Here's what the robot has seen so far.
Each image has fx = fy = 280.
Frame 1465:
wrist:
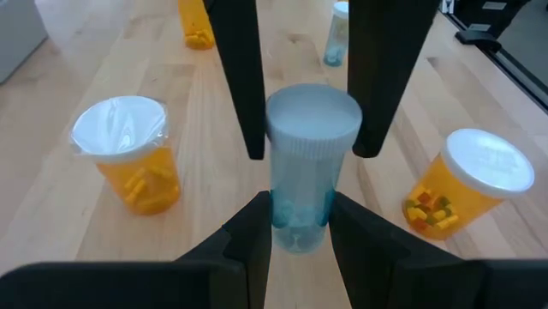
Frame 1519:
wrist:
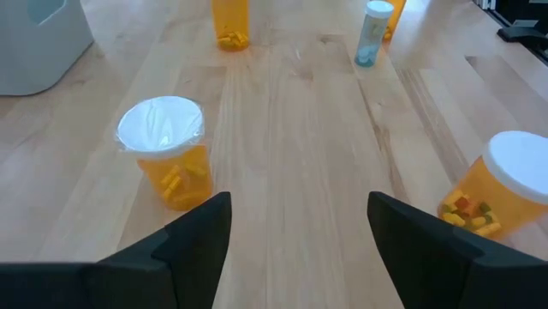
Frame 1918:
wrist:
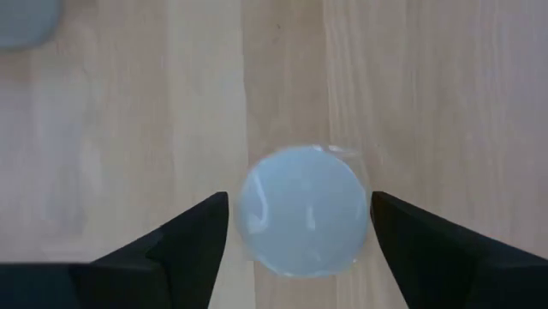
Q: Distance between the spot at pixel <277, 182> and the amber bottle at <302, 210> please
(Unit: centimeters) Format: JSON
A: {"result_cm": 1.2}
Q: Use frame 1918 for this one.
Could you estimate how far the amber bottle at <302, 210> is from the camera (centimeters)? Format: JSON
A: {"result_cm": 9.1}
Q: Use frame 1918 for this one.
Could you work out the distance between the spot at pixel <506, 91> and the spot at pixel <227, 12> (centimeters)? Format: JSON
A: {"result_cm": 16.1}
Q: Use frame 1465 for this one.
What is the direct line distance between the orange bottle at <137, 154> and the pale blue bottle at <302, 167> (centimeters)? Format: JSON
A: {"result_cm": 9.7}
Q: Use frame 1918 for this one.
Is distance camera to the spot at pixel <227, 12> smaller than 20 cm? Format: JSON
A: {"result": true}
